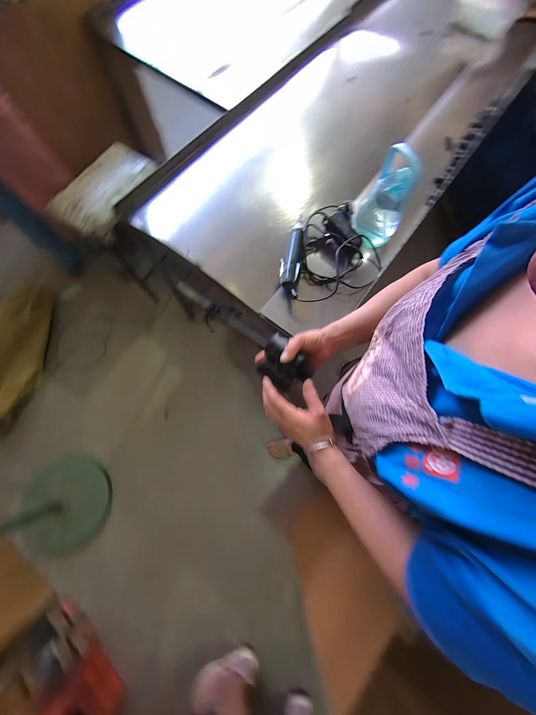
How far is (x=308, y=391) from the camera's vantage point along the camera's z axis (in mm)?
393

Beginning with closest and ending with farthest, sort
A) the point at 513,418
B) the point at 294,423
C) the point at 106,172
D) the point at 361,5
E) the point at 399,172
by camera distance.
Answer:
the point at 513,418 < the point at 294,423 < the point at 399,172 < the point at 106,172 < the point at 361,5

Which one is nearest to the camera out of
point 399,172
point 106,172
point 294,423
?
point 294,423

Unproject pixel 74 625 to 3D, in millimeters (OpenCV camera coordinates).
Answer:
(-851, 1173, 1044)

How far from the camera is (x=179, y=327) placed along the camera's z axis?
61.76 inches

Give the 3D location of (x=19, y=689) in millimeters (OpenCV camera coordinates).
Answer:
(-924, 1236, 886)

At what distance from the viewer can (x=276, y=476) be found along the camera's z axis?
5.458 feet

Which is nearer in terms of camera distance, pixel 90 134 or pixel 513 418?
pixel 513 418

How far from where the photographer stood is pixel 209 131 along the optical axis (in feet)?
2.663

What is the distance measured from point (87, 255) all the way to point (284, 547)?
1.987 meters

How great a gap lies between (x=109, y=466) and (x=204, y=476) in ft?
1.914

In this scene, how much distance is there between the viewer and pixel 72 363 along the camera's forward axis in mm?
1385

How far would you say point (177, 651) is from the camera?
1059 mm

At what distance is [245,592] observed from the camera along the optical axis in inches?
48.46

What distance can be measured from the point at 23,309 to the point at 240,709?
194.1 cm

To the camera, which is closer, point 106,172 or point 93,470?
point 106,172

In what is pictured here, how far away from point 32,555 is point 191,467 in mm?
793

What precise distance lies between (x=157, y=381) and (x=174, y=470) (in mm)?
611

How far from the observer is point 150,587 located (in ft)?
3.975

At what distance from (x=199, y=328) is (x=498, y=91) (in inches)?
79.38

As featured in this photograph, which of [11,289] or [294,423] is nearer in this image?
[294,423]

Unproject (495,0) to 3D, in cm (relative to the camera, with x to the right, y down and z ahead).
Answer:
(107.0, -168.1, 112.2)

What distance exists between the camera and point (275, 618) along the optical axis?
1.174m
